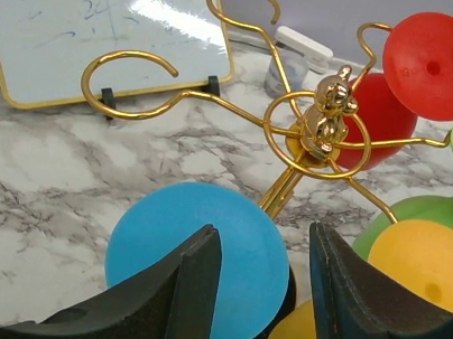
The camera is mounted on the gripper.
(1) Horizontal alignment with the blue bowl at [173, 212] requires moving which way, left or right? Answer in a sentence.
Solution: To grasp the blue bowl at [173, 212], the jaws have to slide left.
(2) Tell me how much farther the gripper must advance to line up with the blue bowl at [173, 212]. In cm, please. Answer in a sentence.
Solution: The forward offset of the blue bowl at [173, 212] from the gripper's fingertips along the tool axis is 2.8cm.
